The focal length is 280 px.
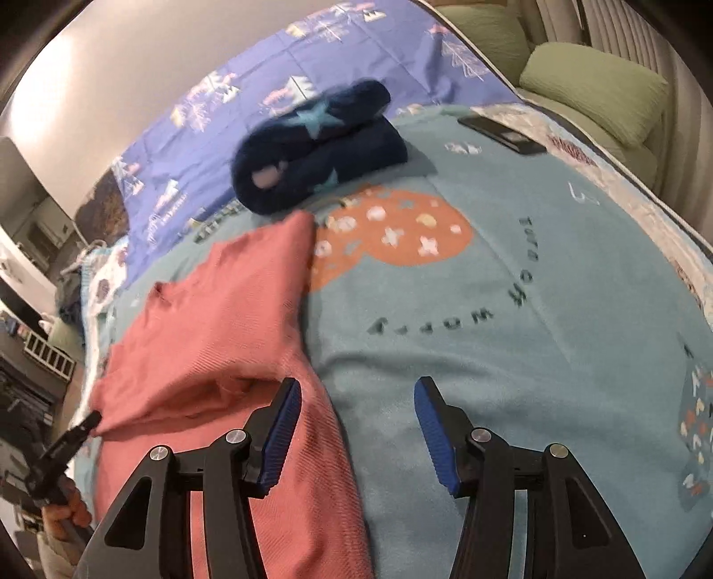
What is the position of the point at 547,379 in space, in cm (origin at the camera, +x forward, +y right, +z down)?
(11.0, 9.3, 3.3)

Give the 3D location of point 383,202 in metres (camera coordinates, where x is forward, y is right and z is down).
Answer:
(0.233, 0.022, -0.098)

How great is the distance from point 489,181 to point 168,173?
108.9 centimetres

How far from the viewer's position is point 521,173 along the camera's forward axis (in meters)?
0.244

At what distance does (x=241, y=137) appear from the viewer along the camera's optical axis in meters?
0.630

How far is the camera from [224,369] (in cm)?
15.2

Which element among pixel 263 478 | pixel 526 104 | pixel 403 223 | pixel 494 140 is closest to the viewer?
pixel 263 478

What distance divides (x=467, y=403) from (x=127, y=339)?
1.452 feet

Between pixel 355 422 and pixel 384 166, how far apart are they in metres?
0.258

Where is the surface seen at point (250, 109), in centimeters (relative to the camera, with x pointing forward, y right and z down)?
(64.1, -34.1, -63.9)

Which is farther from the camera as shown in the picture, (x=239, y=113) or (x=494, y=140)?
(x=239, y=113)

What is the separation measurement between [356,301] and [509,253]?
0.112 metres

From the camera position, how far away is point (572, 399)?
3.90 inches

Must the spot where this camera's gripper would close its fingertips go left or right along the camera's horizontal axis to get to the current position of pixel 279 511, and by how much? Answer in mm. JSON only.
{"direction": "left", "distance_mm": 43}

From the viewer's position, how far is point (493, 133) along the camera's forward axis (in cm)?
32.7

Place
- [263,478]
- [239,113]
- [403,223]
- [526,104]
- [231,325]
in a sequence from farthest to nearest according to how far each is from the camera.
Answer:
[239,113]
[526,104]
[403,223]
[231,325]
[263,478]

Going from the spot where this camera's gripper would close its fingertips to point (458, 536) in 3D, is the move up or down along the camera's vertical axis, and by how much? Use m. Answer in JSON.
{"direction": "down", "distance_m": 0.063}

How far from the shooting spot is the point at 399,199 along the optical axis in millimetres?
231

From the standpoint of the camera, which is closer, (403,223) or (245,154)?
(403,223)

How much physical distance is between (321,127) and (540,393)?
286 millimetres

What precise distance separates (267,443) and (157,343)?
270mm

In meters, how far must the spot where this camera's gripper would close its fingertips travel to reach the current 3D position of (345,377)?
0.016

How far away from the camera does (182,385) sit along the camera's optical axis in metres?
0.159

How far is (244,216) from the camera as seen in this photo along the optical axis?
338 millimetres

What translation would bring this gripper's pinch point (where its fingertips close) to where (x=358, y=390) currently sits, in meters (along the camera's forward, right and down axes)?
(0.008, -0.002, 0.004)

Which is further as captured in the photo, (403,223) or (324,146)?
(324,146)

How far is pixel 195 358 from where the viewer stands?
0.530 feet
